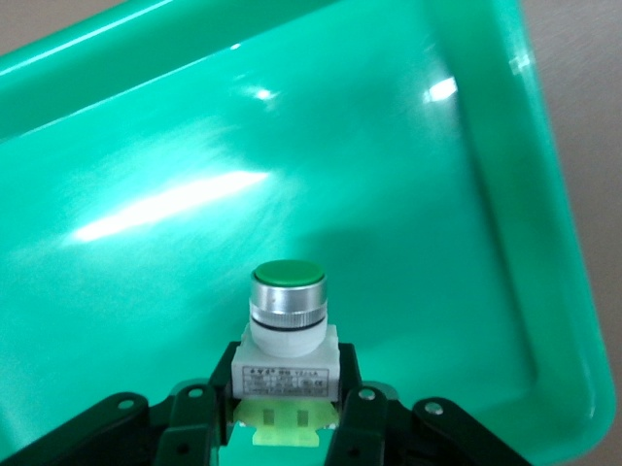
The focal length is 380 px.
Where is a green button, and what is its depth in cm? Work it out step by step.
Location: (288, 274)
Endpoints: (255, 273), (324, 273)
Apparent span = 324 - 255 = 69 px
Actual span: about 2.4 cm
Distance from the camera = focal length * actual span / apparent span = 380 * 2.4 / 69 = 13.2 cm
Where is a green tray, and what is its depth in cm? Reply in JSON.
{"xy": [190, 141], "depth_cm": 17.0}
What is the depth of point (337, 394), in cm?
12.8
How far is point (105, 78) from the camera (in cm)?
15.5
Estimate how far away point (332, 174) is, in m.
0.17
